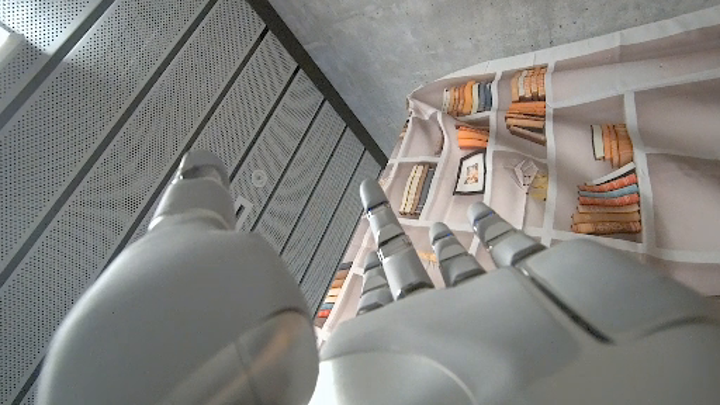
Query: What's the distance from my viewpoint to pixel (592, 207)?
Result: 0.592m
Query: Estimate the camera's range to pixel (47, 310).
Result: 0.975m
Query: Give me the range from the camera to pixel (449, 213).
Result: 0.778m
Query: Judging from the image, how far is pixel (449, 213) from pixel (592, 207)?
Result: 0.294m
